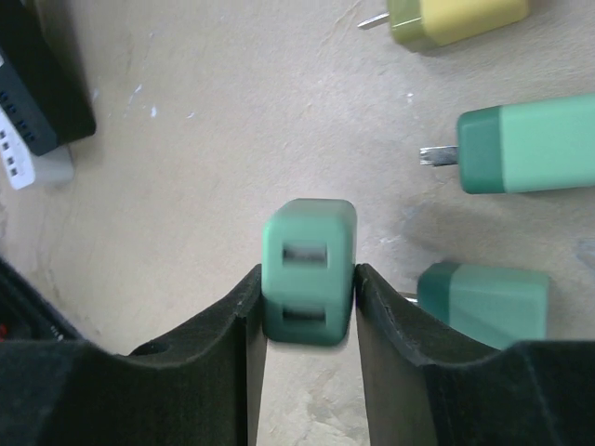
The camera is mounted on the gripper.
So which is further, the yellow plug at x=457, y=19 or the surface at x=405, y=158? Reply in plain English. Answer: I'd go with the surface at x=405, y=158.
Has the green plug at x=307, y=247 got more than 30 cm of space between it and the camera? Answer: Nope
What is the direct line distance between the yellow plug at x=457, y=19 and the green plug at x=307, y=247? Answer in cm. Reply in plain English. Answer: That's roughly 9.4 cm.
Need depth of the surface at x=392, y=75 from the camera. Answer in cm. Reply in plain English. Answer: That's 17.6 cm.
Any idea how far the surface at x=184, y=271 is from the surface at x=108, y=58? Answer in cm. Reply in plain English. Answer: Just about 16.3 cm.
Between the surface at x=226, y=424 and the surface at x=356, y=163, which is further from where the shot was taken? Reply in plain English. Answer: My answer is the surface at x=356, y=163.
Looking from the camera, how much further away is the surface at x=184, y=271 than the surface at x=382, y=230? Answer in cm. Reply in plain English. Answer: It's 9.3 cm farther away.
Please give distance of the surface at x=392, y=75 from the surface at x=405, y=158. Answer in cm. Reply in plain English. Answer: roughly 3.7 cm
